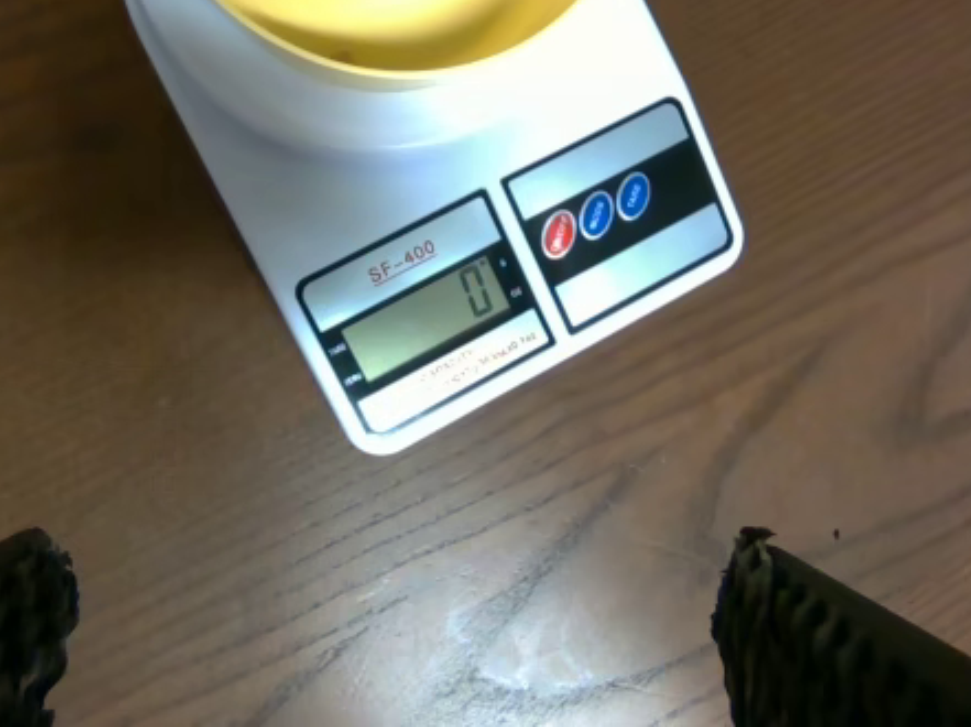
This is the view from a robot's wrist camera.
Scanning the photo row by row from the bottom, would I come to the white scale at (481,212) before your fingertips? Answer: No.
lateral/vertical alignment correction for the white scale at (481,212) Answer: 0.9 inches to the right, 0.2 inches up.
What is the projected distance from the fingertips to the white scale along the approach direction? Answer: 5.9 inches.
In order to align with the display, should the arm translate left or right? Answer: Right.
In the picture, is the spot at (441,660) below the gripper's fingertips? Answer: Yes.
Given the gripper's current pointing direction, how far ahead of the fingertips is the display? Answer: 5.4 inches.
